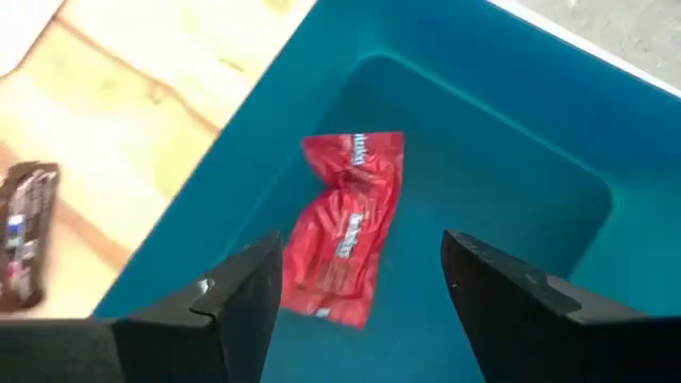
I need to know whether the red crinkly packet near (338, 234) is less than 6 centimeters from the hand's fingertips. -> Nope
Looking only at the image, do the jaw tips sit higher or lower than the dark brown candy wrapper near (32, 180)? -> Lower
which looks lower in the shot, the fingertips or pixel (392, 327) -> Pixel (392, 327)
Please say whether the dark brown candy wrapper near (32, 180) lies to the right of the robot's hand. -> Nope
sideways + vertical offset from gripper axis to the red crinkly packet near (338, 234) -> Left by 1.1 centimeters, down by 3.3 centimeters
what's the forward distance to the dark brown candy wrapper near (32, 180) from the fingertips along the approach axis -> 10.7 centimeters
